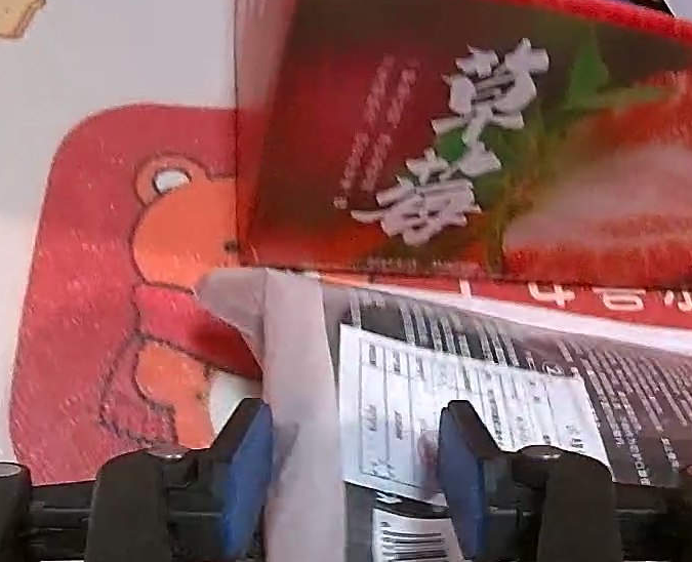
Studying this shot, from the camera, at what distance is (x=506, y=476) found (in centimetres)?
10.9

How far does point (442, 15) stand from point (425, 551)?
0.127 meters

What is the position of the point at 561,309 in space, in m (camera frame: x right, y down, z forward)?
(0.084, 0.012, 0.292)

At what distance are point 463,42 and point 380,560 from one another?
0.427 feet

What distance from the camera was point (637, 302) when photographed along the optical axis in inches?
11.98

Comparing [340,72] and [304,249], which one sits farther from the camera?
[304,249]

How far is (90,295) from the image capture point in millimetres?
249

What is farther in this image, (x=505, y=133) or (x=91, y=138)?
(x=91, y=138)

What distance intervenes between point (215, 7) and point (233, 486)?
0.974ft

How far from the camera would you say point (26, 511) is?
0.284 ft

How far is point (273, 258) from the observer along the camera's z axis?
0.875 feet

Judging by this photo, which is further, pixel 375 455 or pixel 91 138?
pixel 91 138

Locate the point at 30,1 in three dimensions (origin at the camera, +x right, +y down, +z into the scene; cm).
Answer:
(-15.2, -13.2, 32.8)

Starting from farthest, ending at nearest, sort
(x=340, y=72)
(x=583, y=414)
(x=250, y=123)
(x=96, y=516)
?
(x=250, y=123)
(x=340, y=72)
(x=583, y=414)
(x=96, y=516)

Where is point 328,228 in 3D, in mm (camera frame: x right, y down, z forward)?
(-6, -17, 254)

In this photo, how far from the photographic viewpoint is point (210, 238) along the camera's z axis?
0.902 feet

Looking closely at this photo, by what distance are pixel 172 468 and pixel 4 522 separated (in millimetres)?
30

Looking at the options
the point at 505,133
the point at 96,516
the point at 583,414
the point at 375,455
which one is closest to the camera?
the point at 96,516

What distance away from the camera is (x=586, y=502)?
0.091m

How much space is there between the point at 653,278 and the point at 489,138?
0.121 metres

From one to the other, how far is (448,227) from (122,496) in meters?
0.186

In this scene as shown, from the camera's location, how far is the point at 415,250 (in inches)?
10.57

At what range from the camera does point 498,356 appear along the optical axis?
0.173 metres
